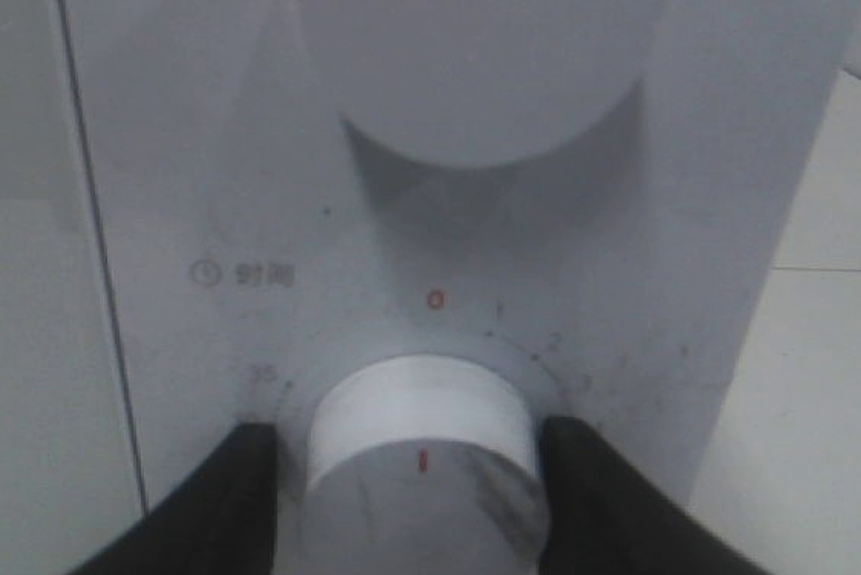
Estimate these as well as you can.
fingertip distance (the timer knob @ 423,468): 1.6 cm.
